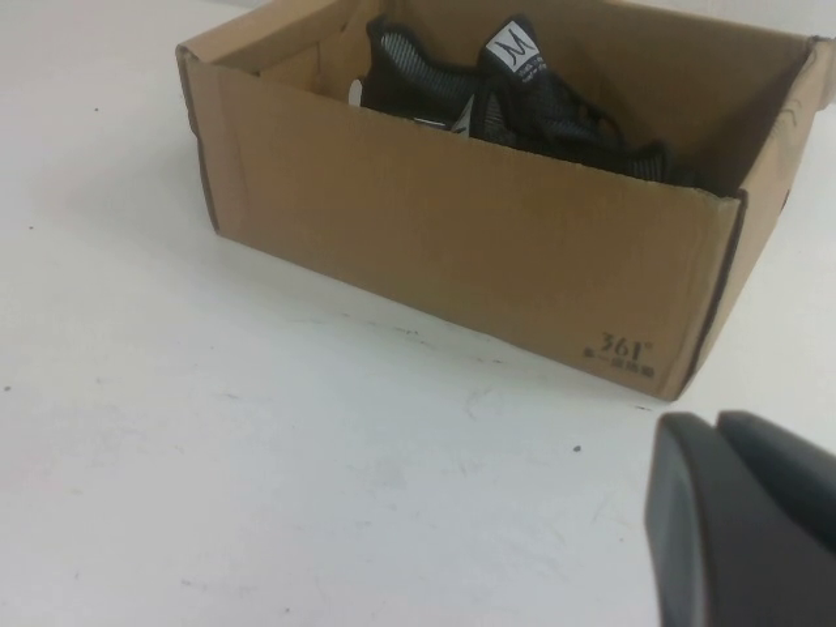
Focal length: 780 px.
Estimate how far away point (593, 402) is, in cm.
41.2
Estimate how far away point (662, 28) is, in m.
0.51
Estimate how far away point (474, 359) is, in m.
0.44
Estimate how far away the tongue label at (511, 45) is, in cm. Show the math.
Physical span: about 2.7 cm
Edge pixels: (498, 32), (528, 62)
Apparent span = sqrt((528 - 498)^2 + (62 - 32)^2) = 42 px
Depth = focal length * physical span / apparent span = 780 * 2.7 / 42 = 50.1 cm
